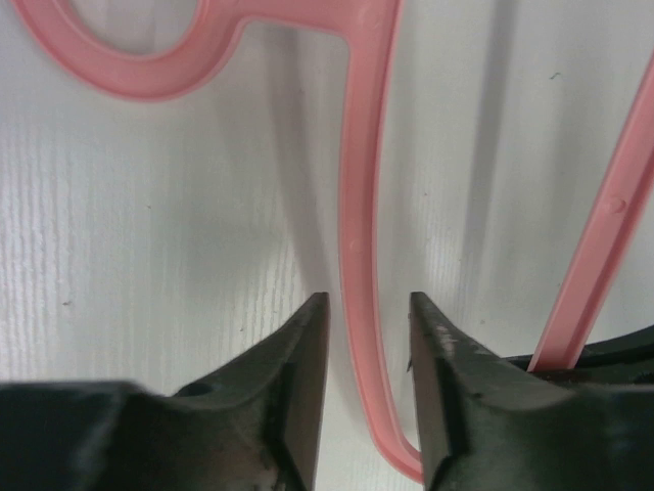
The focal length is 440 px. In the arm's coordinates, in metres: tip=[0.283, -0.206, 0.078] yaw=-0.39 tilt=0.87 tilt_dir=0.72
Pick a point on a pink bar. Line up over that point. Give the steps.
Pink bar: pixel (645, 159)
Where the gripper would land: (300, 270)
Gap right in the image ≈ 0.084 m
Gap up in the image ≈ 0.048 m
Image right, in the arm's axes = (cos(yaw), sin(yaw)) = (cos(-0.39), sin(-0.39)) = (0.925, -0.380)
Image up, in the arm's axes = (-sin(yaw), cos(yaw)) = (0.380, 0.925)
Move = gap right × image right + gap up × image up = 0.084 × (0.925, -0.380) + 0.048 × (0.380, 0.925) = (0.096, 0.012) m
New position = tip + move = (0.283, -0.206) + (0.096, 0.012) = (0.379, -0.194) m
Distance to move = √(0.096² + 0.012²) = 0.097 m
Already lined up (within 0.02 m)? 0.097 ≥ 0.02, so no
